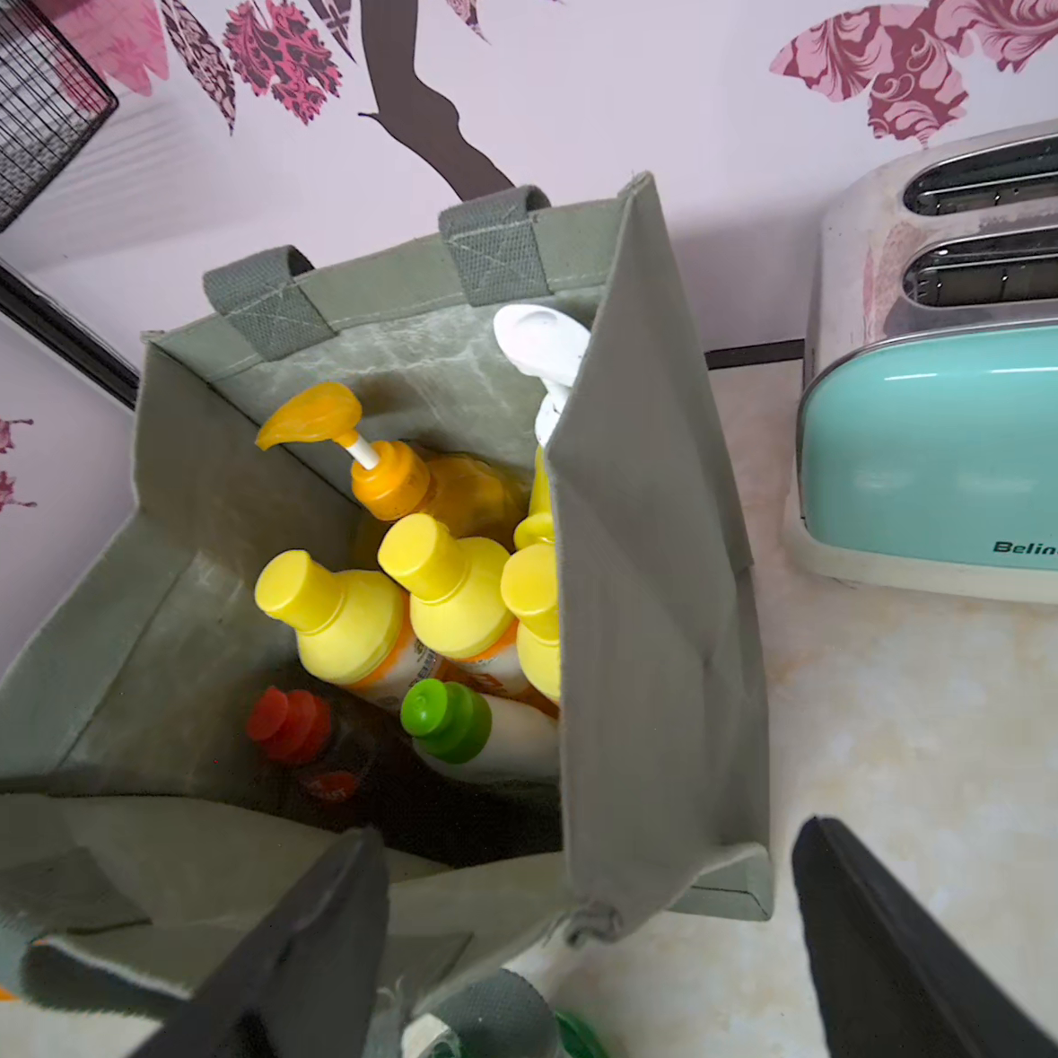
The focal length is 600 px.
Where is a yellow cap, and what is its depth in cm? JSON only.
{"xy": [299, 592], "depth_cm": 26.4}
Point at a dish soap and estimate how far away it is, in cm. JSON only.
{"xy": [454, 487], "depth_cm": 32.7}
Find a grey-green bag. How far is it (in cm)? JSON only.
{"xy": [113, 813], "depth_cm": 22.3}
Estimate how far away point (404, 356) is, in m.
0.29
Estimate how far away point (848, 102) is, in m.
0.42
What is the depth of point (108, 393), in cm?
78.6
